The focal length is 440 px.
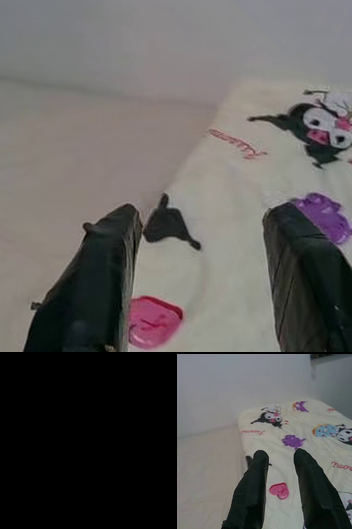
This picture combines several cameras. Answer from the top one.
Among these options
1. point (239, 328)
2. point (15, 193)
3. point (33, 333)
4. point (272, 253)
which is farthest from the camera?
point (15, 193)

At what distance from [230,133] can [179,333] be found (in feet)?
1.59

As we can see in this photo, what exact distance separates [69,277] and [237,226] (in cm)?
58.3

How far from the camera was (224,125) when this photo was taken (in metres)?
0.91

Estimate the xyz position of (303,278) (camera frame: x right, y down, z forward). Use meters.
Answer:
(0.022, 0.018, 0.078)

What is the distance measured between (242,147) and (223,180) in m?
0.12

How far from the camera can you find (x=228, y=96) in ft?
3.54

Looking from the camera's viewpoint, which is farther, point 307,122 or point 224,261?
point 307,122

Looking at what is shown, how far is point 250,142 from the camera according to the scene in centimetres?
85.4

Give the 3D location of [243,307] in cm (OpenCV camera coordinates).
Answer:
(7.8, 15.4, 52.5)

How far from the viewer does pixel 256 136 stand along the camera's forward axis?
0.87m

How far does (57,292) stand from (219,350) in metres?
0.43

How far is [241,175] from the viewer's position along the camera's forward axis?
0.76 metres

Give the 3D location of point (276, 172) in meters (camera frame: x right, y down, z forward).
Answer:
(0.170, -0.005, 0.766)

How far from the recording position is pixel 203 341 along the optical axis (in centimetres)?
47.7

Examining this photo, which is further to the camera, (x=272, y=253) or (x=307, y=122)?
(x=307, y=122)

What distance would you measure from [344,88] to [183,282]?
621 mm

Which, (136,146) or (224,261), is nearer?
(224,261)

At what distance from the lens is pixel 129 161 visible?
0.90 meters

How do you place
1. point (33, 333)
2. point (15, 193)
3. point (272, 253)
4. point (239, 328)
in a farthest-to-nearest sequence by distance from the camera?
point (15, 193)
point (239, 328)
point (272, 253)
point (33, 333)

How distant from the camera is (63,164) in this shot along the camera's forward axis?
90.0 cm

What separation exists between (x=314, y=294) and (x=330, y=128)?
0.88 m

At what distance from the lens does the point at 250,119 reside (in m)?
0.93
